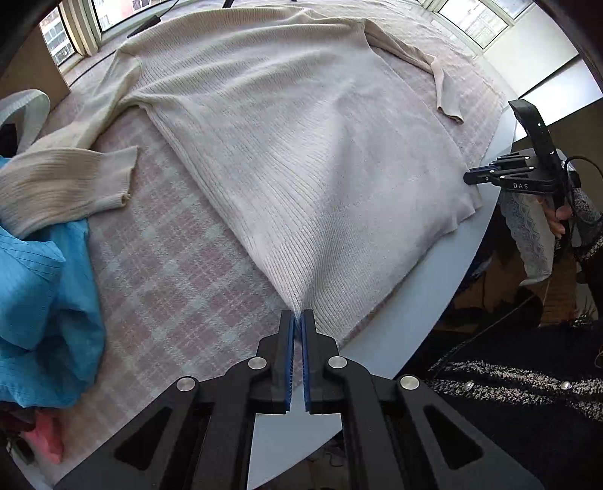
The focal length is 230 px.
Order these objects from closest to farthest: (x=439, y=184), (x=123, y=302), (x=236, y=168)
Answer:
(x=123, y=302)
(x=236, y=168)
(x=439, y=184)

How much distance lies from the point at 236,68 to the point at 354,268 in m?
0.269

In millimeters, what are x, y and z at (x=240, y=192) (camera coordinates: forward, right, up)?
(183, -48, 52)

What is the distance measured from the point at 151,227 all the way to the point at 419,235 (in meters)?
0.252

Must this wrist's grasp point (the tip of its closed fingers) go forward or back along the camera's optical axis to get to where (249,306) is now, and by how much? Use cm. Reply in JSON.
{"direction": "forward", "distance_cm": 3.7}

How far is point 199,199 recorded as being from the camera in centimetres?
17.3

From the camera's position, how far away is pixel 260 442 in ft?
0.489

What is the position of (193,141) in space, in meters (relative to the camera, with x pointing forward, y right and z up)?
(0.179, -0.097, 0.105)

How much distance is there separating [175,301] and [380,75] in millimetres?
379

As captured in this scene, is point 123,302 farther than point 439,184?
No

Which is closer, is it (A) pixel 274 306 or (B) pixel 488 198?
(A) pixel 274 306

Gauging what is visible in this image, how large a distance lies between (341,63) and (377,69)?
0.061 meters

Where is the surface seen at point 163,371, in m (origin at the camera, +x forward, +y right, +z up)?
(0.144, -0.107, -0.093)

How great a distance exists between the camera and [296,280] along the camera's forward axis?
6.36 inches

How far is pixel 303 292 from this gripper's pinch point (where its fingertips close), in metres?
0.031

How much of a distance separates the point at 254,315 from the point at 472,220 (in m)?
0.281

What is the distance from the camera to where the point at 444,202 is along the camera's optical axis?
23.3 centimetres

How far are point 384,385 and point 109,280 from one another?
20.3 cm

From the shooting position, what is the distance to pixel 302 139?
202 millimetres

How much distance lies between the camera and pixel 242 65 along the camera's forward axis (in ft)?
0.684

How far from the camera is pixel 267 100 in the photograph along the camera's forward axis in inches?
8.09

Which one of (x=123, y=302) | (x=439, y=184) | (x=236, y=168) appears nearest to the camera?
(x=123, y=302)

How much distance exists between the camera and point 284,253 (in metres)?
0.169

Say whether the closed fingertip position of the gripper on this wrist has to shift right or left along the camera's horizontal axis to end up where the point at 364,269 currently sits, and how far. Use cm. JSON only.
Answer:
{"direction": "right", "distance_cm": 5.7}

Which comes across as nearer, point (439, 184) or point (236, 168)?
point (236, 168)

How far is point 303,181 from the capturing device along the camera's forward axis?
18.7 cm

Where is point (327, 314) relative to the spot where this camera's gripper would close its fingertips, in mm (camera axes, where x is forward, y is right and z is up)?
(42, 23, -11)
